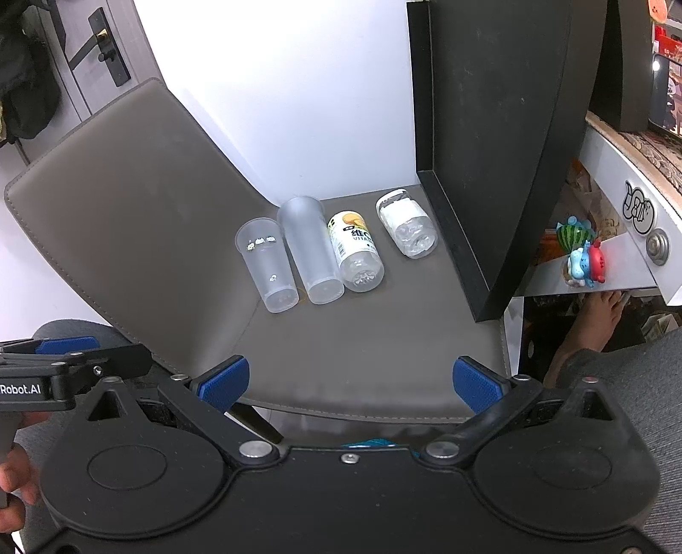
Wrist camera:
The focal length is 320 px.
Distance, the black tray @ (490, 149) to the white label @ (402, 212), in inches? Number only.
6

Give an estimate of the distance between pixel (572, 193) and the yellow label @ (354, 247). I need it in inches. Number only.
13

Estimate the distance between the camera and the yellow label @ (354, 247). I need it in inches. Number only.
17

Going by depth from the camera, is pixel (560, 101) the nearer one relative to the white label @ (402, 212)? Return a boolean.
True

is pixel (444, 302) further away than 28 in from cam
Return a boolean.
False

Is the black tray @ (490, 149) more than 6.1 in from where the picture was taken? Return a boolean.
True

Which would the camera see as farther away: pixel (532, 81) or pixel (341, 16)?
pixel (341, 16)

